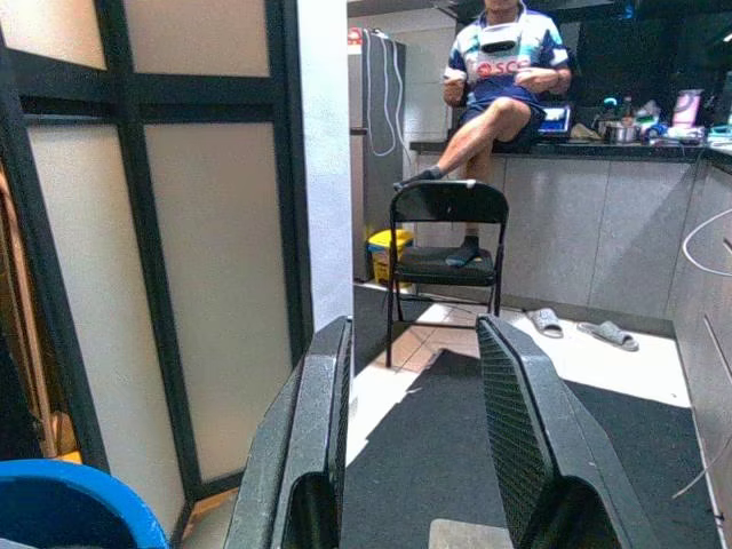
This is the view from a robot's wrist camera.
<question>depth from camera for point column 183, row 28
Tell me briefly.</question>
<answer>84.5 cm from the camera.</answer>
<question>i need the depth for point column 32, row 281
Tell me briefly.</question>
<answer>I'd say 62.1 cm.</answer>
<question>The seated person: less than 400 cm from camera? (Use NOT_FOUND if it's out of view.)</question>
<answer>yes</answer>
